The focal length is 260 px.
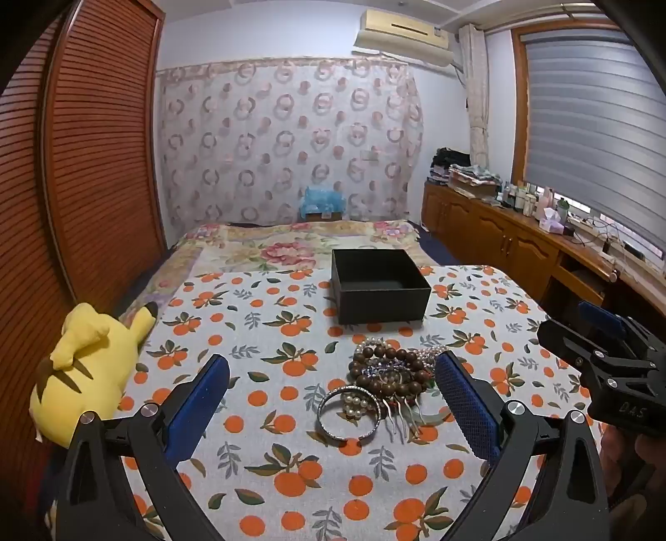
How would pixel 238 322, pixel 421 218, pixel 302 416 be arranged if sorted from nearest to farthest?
1. pixel 302 416
2. pixel 238 322
3. pixel 421 218

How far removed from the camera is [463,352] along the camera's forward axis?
0.308 m

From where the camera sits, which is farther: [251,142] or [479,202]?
[251,142]

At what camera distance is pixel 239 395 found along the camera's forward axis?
24.7 cm

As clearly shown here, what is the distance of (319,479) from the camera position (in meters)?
0.174

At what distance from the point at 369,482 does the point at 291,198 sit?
7.213 ft

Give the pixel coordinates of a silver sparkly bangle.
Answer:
[348,414]

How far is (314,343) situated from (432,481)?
21.9cm

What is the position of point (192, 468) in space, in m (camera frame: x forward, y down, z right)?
(0.164, 0.171, -0.130)

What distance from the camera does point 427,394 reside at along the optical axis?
25.5 cm

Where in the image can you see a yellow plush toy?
[90,366]

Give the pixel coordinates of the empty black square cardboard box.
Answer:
[379, 285]

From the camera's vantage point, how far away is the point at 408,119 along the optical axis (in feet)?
6.176

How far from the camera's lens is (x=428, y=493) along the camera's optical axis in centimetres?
15.6

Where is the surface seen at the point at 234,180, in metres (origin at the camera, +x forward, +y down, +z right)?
(1.940, -0.877, -0.837)

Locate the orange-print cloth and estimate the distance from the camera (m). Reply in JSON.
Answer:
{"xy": [258, 441], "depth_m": 0.202}

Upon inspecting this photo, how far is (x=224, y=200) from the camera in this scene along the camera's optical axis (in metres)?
2.007

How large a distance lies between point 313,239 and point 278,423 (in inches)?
48.74

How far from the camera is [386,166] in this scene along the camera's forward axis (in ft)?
6.829

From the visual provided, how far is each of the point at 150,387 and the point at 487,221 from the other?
1886 millimetres

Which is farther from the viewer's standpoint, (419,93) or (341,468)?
(419,93)
